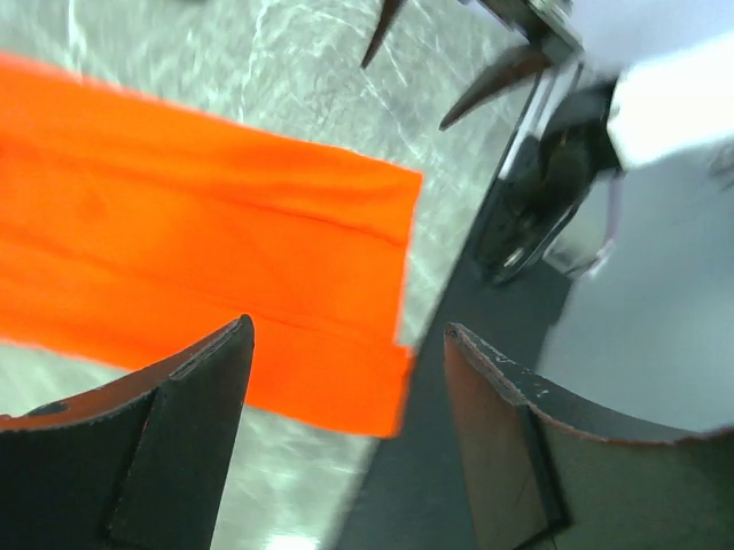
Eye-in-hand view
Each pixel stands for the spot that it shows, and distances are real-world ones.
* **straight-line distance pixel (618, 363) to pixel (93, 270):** 50.1 centimetres
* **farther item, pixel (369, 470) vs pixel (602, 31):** Pixel (602, 31)
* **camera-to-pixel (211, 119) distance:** 43.2 centimetres
